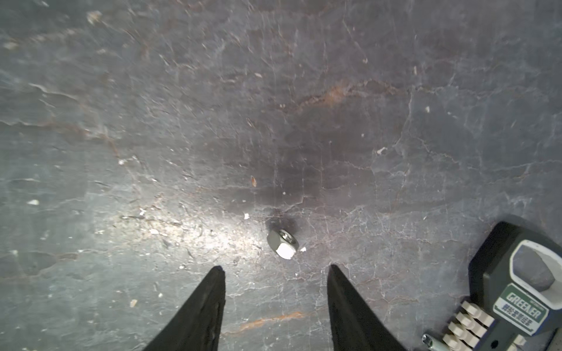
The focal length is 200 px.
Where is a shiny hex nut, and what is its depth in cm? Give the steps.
Pixel: (282, 243)
Opposite edges: (269, 231), (295, 253)
Size in the image = √((295 - 269)² + (253 - 231)²) = 34 px
Physical size ≈ 2.2 cm
Distance from the camera = focal length · physical size / size in the image = 200 · 2.2 / 34 = 12.9 cm
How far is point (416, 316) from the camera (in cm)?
18.8
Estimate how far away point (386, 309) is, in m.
0.181
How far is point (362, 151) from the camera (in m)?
0.151
